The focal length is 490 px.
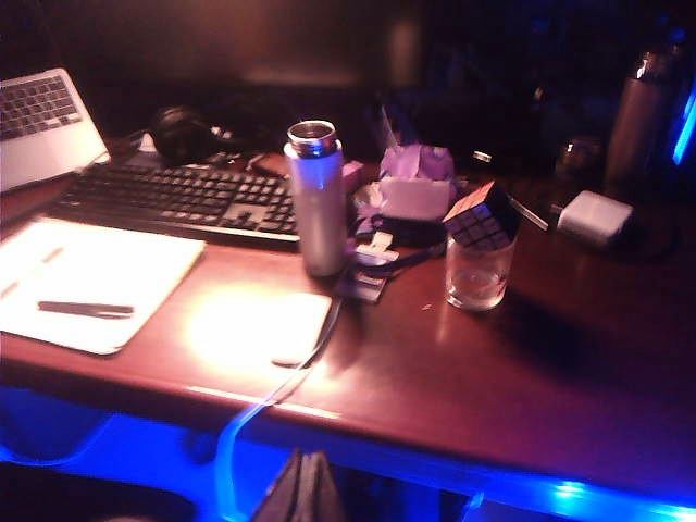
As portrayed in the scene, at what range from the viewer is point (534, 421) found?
485 millimetres

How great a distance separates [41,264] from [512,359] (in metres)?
0.646

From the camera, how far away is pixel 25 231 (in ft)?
2.532

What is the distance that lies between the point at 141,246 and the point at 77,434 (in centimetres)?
88.0

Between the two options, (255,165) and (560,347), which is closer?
(560,347)

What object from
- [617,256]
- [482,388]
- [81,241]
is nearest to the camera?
[482,388]

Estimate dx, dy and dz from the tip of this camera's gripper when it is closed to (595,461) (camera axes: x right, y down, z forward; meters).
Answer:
(0.225, 0.143, 0.355)

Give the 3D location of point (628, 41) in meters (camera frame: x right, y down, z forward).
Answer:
(0.535, -0.436, 0.979)

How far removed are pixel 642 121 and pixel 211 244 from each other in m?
0.659

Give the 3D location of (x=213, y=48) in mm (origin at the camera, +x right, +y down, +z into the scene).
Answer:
(-263, -392, 908)

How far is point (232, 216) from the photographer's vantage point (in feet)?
2.483

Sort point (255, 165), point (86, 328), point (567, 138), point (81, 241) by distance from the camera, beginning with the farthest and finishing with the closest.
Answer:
point (255, 165) → point (567, 138) → point (81, 241) → point (86, 328)

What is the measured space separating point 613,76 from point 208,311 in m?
0.940

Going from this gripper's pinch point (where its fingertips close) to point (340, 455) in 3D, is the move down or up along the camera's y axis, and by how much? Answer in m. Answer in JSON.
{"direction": "down", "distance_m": 0.159}

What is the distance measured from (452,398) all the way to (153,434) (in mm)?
1142

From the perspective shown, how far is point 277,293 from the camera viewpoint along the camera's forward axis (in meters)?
0.650

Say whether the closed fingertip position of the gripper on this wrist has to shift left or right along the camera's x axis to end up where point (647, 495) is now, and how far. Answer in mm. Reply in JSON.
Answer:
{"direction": "right", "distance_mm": 260}

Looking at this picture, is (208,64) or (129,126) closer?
(208,64)

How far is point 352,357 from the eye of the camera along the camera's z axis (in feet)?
1.832

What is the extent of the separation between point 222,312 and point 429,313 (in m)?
0.260

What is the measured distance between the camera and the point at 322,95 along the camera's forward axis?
3.375 ft

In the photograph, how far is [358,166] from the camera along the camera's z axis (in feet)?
2.748

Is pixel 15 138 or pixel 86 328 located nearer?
pixel 86 328

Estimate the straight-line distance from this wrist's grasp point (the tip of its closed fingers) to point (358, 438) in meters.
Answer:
0.413

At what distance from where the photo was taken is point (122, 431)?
54.47 inches

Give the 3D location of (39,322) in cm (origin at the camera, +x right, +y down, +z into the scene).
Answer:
(-39.1, 7.4, 61.1)

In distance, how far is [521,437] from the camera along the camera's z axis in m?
0.472
